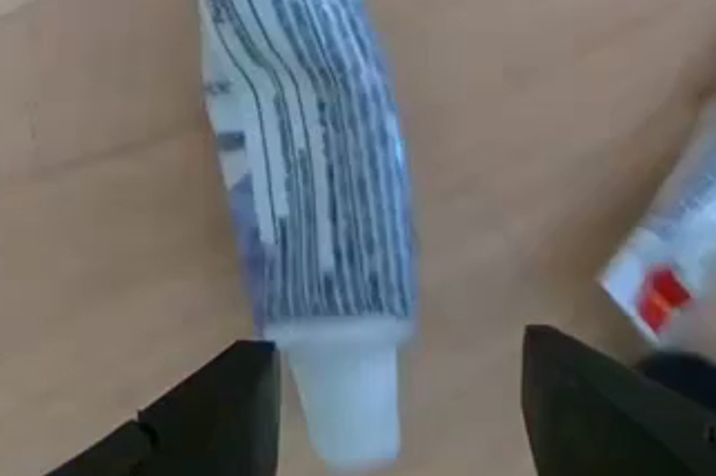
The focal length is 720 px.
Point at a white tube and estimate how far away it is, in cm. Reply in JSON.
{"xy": [292, 58], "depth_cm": 9.8}
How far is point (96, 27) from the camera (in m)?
0.11
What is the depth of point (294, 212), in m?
0.11
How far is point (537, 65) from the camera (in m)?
0.13
